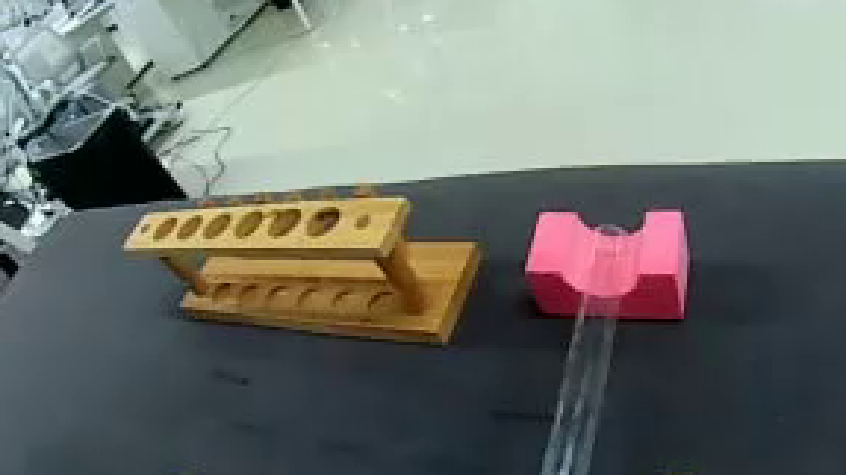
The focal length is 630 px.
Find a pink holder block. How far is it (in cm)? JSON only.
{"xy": [558, 267], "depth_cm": 31.2}
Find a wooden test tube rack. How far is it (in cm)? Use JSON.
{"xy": [408, 287], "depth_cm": 35.3}
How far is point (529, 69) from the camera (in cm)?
210.6
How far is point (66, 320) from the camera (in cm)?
55.3
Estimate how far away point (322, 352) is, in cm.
38.7
